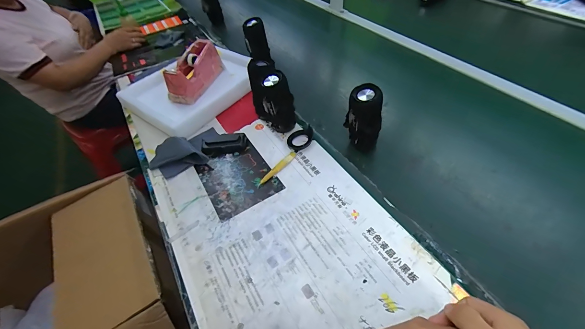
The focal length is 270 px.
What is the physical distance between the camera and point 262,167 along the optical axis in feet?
1.99

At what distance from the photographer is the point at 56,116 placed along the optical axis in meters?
1.20

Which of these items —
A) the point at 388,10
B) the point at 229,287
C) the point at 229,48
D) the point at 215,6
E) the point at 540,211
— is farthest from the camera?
the point at 388,10

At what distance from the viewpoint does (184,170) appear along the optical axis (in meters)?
0.62

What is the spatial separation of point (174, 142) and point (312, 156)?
33.7 cm

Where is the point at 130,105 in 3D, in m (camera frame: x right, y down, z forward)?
(-0.473, -0.173, 0.783)

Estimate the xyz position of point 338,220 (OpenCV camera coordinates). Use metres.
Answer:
(0.086, 0.105, 0.503)

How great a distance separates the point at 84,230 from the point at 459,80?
1145 millimetres

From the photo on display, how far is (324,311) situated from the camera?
0.41m

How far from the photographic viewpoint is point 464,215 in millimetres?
497

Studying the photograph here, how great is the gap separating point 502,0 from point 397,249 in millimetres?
1264

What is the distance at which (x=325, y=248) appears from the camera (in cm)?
47.0

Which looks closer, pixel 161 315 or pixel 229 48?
pixel 161 315

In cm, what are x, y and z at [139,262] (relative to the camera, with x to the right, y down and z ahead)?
(-40.3, 25.8, 70.7)

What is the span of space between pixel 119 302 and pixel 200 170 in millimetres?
410

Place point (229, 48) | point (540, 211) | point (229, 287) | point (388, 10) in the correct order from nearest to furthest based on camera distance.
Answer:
1. point (229, 287)
2. point (540, 211)
3. point (229, 48)
4. point (388, 10)

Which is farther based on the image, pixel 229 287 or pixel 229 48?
pixel 229 48

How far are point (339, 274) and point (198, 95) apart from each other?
24.22 inches

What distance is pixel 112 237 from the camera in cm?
77.9

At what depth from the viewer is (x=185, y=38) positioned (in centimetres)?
115.1

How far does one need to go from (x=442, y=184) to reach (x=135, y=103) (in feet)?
2.71

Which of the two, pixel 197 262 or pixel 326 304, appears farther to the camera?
pixel 197 262

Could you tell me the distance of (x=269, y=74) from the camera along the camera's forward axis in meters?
0.58
